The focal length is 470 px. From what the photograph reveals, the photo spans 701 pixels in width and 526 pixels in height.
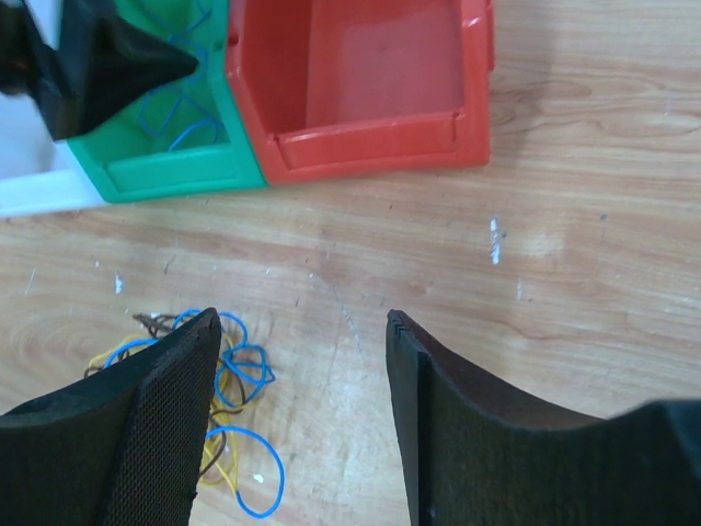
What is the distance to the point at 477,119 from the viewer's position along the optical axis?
0.215 metres

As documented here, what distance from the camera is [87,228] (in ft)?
1.134

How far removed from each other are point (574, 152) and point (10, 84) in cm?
26.7

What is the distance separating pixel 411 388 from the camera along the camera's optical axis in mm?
106

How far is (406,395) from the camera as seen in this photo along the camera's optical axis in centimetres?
11.2

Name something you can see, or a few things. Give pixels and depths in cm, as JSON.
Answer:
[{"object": "white bin", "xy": [4, 164], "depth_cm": 34.5}]

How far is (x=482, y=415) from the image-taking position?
6.8 centimetres

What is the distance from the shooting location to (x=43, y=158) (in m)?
0.373

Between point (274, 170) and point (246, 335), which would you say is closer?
point (274, 170)

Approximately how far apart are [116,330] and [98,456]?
0.286 meters

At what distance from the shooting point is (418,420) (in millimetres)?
100

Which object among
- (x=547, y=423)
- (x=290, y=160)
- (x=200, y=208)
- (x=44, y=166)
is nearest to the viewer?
(x=547, y=423)

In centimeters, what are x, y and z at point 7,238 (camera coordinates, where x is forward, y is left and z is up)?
(37.5, 28.8, 2.1)

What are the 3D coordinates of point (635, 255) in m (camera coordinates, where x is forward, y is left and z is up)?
(0.227, -0.133, 0.003)

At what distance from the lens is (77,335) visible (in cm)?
33.0

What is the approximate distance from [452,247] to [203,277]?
160 millimetres

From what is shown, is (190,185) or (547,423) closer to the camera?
(547,423)

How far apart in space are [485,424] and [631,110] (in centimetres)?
23.4
